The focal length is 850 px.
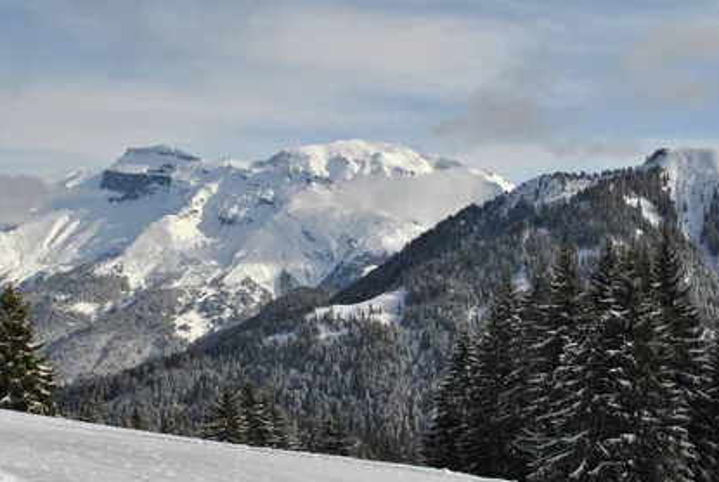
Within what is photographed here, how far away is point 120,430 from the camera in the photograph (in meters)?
31.5

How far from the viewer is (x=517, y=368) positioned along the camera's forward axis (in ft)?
132

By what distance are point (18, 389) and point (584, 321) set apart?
2974cm

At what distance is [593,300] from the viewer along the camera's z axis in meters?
35.2

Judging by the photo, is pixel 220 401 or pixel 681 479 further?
pixel 220 401

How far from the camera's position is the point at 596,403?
31851 mm

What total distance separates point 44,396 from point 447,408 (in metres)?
21.9

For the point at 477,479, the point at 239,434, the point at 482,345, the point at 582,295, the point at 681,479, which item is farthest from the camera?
the point at 239,434

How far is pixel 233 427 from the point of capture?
62010mm

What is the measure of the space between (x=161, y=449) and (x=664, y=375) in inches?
751

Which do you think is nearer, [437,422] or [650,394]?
[650,394]

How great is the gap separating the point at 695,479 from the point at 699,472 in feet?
1.03

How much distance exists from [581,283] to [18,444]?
24.0m

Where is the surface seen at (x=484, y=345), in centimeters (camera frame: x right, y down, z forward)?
(650, 546, 4396)

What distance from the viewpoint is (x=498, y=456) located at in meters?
41.9

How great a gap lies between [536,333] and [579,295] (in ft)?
10.1

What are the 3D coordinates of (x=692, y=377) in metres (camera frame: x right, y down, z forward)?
(13.57, 5.56, 34.06)

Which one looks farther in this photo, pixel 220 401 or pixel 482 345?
pixel 220 401

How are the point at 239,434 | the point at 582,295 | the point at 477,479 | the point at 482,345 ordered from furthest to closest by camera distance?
the point at 239,434, the point at 482,345, the point at 582,295, the point at 477,479

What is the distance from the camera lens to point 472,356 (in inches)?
1765

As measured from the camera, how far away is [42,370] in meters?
46.9

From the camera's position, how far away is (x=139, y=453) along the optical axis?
23.1m

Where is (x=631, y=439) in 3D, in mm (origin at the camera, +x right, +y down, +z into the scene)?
(9914, 7235, 30588)
